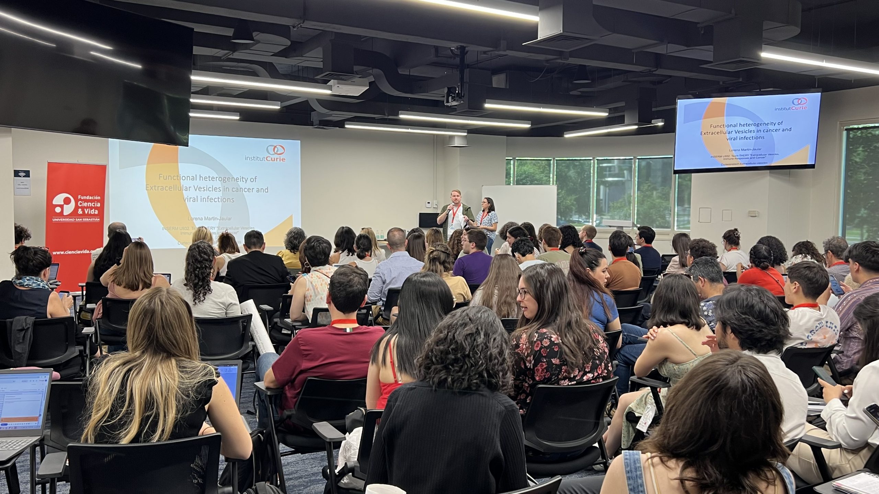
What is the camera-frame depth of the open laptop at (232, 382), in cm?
261.9
